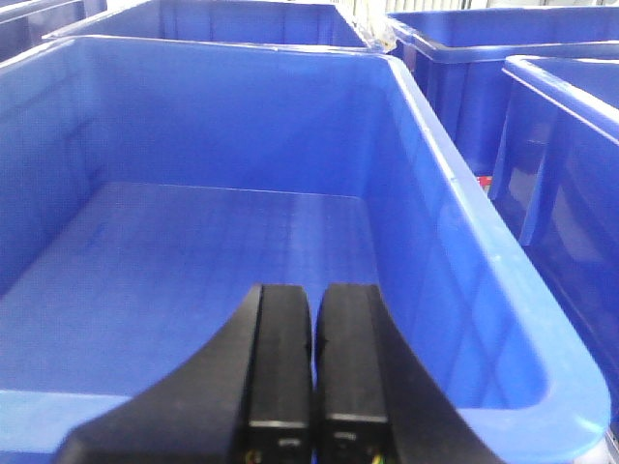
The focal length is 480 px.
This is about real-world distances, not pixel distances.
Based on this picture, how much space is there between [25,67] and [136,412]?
0.385 meters

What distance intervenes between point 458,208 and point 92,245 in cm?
33.9

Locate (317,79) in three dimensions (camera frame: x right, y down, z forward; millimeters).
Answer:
(19, -132, 479)

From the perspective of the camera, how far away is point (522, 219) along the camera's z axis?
47.7 centimetres

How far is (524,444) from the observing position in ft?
0.367

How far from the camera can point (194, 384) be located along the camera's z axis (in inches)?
3.04

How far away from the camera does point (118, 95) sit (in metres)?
0.491

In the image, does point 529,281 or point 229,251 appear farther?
point 229,251

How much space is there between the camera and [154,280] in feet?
1.311

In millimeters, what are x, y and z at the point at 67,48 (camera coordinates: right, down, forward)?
(-207, -145, 432)

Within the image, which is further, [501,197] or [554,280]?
[501,197]

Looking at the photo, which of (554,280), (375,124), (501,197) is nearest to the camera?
(554,280)

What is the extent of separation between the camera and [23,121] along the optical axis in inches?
14.82

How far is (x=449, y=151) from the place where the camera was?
277mm

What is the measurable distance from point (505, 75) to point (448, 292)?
1.329ft

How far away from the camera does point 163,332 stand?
34.9 centimetres

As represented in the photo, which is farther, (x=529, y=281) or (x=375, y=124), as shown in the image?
(x=375, y=124)

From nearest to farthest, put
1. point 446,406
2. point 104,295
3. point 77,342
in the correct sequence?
point 446,406, point 77,342, point 104,295

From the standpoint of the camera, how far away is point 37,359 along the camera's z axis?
0.323 m

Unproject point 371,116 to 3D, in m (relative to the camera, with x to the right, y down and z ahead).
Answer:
(0.074, -0.095, 0.482)

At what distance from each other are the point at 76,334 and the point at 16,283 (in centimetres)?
8.6

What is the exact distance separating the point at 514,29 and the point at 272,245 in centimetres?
65.9

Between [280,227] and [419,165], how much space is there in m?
0.203
